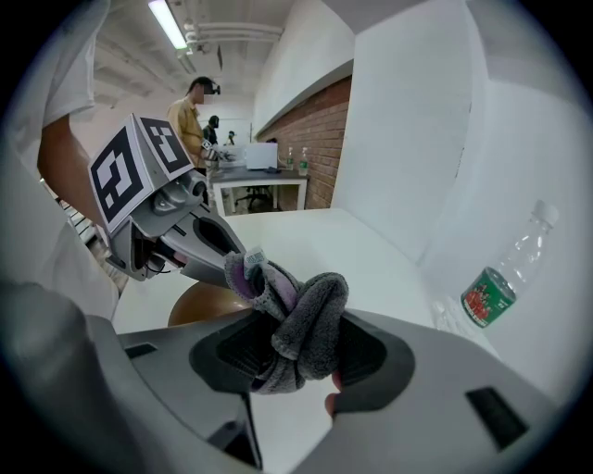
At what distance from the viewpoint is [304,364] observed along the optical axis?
7.4 cm

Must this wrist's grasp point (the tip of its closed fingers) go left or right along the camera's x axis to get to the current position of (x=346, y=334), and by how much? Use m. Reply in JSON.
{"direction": "right", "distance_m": 0.038}

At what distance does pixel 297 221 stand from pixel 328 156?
0.68m

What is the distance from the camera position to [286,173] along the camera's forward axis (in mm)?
1166

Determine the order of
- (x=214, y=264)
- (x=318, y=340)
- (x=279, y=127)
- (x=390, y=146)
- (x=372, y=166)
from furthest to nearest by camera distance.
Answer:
(x=279, y=127) → (x=372, y=166) → (x=390, y=146) → (x=214, y=264) → (x=318, y=340)

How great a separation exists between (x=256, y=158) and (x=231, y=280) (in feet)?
4.46

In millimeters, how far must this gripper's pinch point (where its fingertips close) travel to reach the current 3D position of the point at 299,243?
199

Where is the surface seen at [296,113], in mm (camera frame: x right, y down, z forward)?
(-42, -1257, 1126)

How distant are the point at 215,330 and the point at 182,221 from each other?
0.10m

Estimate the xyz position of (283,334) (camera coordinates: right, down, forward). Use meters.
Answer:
(-0.011, 0.062, 0.079)

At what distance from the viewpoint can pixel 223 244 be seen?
15.5cm

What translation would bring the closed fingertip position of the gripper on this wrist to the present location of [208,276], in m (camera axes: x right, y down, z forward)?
(-0.082, -0.016, 0.012)

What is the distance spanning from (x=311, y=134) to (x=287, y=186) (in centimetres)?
70.5

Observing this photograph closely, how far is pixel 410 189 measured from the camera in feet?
0.86

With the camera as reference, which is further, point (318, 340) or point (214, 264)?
point (214, 264)

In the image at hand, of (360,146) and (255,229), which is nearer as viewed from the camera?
(255,229)

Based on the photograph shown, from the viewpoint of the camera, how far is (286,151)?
1.50 metres

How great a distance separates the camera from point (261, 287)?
96mm

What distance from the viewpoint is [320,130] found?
0.84 metres

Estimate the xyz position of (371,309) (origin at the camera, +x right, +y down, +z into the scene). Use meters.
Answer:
(0.105, 0.106, 0.182)

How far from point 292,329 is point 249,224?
0.31m

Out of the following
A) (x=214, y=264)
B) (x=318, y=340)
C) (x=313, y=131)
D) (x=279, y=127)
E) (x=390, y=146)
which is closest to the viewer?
(x=318, y=340)

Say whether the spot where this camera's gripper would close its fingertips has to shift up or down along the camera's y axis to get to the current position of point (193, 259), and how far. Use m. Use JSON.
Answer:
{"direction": "up", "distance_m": 0.034}

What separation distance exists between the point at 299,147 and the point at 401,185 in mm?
1173

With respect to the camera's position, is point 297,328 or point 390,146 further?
point 390,146

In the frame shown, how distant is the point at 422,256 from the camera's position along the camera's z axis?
259 millimetres

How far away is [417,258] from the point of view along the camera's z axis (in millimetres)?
270
